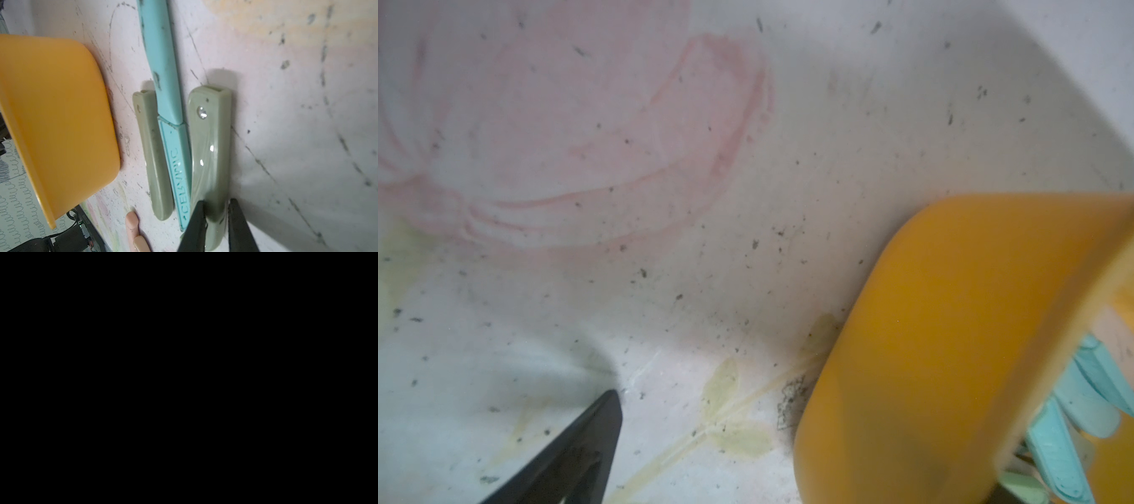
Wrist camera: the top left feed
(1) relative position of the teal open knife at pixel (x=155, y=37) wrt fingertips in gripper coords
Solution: left 1.2 in, up 3.1 in, forward 1.2 in
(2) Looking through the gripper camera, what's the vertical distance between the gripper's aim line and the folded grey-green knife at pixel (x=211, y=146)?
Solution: up 1.5 in
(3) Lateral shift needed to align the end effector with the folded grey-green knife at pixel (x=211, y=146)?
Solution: left 0.1 in
